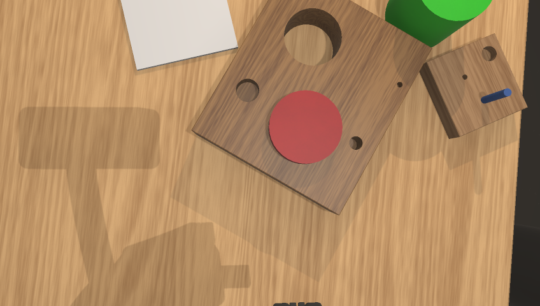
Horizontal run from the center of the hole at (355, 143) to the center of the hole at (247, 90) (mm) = 88
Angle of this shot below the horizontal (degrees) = 86
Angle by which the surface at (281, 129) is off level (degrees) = 0
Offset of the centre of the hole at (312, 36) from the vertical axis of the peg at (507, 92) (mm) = 144
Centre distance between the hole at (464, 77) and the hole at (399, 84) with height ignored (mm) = 58
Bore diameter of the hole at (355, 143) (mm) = 10
